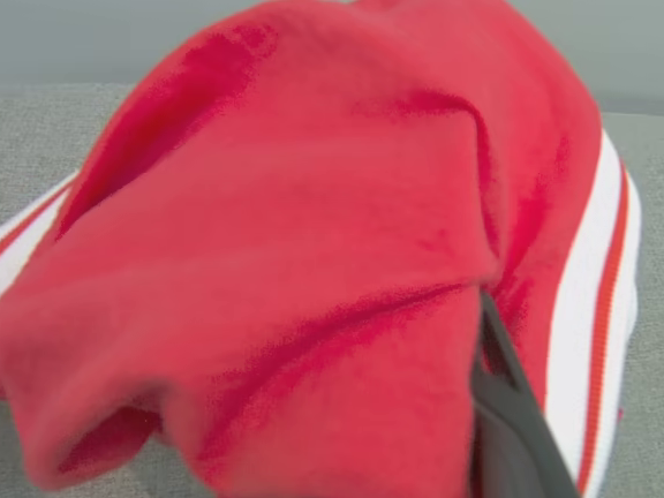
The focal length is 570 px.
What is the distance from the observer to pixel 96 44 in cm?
63.8

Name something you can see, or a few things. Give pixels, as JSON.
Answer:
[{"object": "cloth", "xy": [287, 258]}]

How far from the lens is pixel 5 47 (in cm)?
63.6

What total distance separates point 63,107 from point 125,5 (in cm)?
31.4

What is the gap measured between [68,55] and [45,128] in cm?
37.3

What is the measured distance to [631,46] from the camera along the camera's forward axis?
658 mm

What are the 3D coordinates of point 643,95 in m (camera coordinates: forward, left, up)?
(0.726, -0.428, 0.215)

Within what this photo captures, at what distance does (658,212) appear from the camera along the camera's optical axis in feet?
1.097

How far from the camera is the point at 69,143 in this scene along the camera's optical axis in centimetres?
31.7

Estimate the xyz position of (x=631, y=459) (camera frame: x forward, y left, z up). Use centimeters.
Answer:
(24.8, -14.4, -10.2)

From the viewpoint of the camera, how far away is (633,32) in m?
0.640

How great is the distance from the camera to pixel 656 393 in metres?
0.266

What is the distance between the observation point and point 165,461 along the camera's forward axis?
0.236 metres
